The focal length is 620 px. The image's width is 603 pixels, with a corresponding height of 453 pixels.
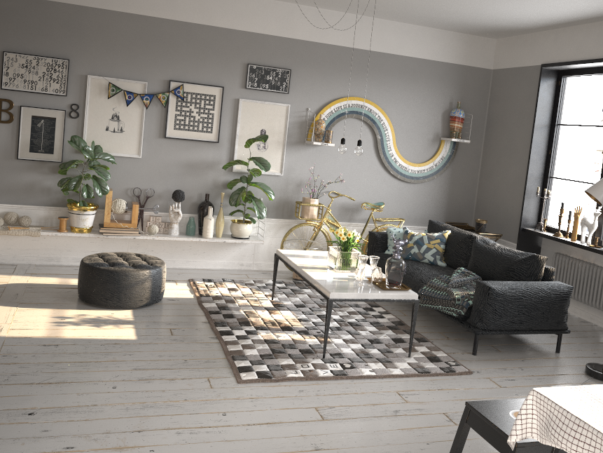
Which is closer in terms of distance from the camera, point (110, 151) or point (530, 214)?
point (110, 151)

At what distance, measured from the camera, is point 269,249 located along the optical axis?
280 inches

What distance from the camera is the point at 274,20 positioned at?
21.8ft

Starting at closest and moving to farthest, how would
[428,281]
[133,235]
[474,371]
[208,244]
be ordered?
[474,371], [428,281], [133,235], [208,244]

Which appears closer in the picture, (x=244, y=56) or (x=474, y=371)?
(x=474, y=371)

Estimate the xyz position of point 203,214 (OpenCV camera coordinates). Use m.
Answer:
(-1.04, -0.13, 6.64)

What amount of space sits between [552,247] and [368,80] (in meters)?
2.81

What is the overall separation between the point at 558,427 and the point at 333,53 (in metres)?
5.48

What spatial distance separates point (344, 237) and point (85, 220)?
271 cm

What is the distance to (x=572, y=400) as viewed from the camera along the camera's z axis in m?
2.25

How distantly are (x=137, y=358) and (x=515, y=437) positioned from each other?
271 cm

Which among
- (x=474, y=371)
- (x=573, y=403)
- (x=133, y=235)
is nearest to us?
(x=573, y=403)

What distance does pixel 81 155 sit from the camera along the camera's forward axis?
6.32m

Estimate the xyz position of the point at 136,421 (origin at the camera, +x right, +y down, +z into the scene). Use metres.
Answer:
(-0.88, 1.04, 3.42)

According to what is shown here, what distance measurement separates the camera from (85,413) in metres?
3.45

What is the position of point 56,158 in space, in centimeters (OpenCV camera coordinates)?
(-246, -69, 623)

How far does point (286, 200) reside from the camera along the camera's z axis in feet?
23.2

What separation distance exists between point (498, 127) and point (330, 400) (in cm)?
475

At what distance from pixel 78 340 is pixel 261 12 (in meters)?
3.94

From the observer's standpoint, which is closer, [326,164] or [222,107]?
[222,107]

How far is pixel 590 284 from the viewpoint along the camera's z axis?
6.27 metres

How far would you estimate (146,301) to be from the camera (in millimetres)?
5297

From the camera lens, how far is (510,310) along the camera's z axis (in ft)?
16.1
